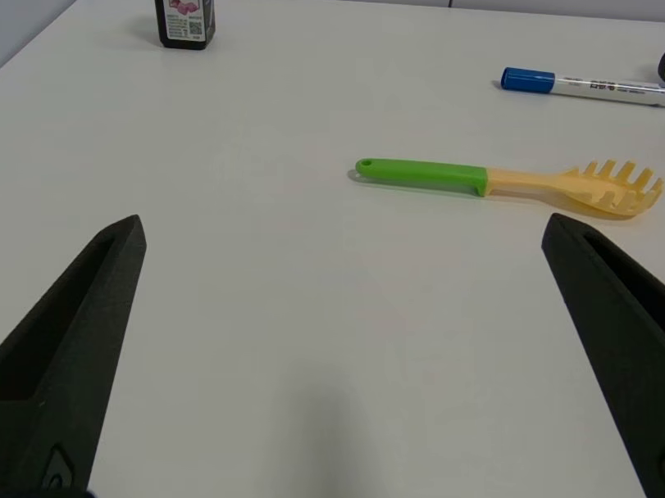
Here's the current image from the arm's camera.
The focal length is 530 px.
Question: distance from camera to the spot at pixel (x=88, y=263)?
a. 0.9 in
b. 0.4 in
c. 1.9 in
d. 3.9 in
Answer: d

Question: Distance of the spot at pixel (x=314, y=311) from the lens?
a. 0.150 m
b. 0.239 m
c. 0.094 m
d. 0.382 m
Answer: b

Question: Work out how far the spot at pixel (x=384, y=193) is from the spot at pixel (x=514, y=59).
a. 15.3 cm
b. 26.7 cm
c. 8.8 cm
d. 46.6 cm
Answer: b

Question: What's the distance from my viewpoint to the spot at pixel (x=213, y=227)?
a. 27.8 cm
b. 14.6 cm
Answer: a

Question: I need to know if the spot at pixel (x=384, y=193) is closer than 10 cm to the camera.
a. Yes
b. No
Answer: b

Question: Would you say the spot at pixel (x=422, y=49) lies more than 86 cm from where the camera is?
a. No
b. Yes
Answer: a

